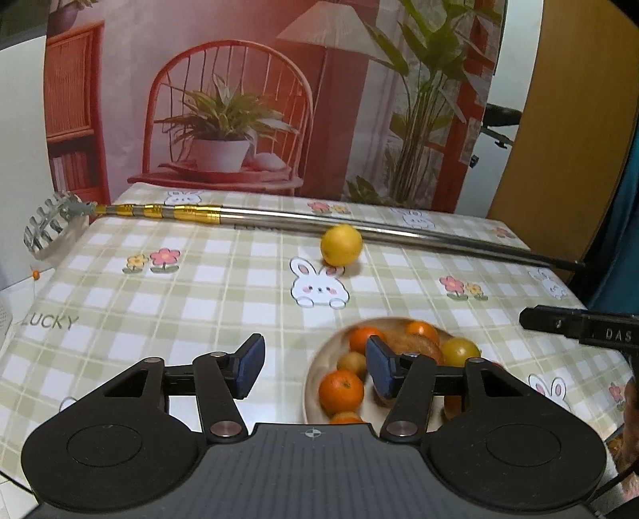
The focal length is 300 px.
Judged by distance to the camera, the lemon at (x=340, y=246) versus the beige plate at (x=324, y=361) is farther.
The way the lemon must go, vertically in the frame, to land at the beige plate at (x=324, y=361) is down.
